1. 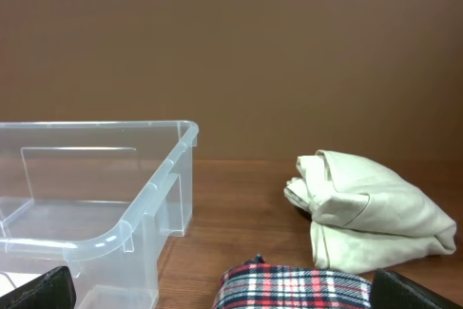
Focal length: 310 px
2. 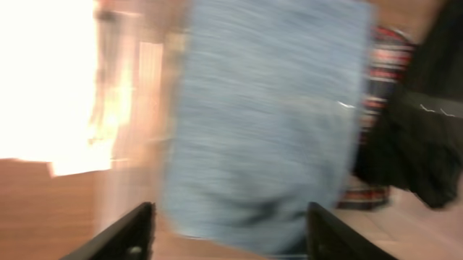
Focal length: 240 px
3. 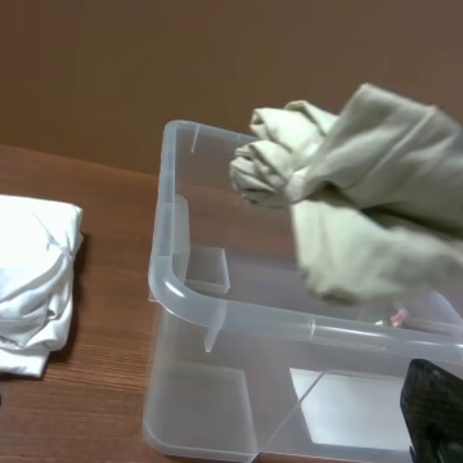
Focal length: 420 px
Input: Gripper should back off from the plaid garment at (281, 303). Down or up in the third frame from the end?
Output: up
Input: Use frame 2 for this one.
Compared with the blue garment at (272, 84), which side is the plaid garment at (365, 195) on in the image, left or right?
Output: right
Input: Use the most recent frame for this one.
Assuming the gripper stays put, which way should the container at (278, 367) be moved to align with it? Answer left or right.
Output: left
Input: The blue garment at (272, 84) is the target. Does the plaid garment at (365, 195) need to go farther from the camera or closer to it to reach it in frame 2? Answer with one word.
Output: closer
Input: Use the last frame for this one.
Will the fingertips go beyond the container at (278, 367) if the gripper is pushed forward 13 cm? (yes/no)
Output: Yes
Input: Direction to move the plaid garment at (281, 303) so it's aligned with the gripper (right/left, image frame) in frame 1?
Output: left
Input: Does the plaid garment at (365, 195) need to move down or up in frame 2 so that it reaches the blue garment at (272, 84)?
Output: up
